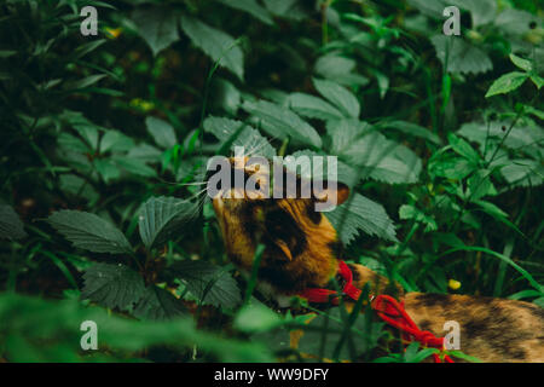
Q1. Which of the two, the green leaf at (372, 152) or the red harness, is further from the camera?
A1. Given the green leaf at (372, 152) and the red harness, the farther one from the lens is the green leaf.

Q2. The spot at (10, 156) — depth?
A2. The range from the camera to the spot at (10, 156) is 696 mm.

Q3. which one closer to camera, the spot at (243, 248) or the spot at (40, 317)?
A3. Of the spot at (243, 248) and the spot at (40, 317), the camera is closer to the spot at (40, 317).

Q4. What's the depth of the spot at (270, 232) in this frame?
A4. The estimated depth of the spot at (270, 232) from the camera is 467 mm.

Q5. How distant is the green leaf at (372, 152) from the red harness at (382, 311)?
A5. The Euclidean distance from the red harness at (382, 311) to the green leaf at (372, 152) measures 199 mm.

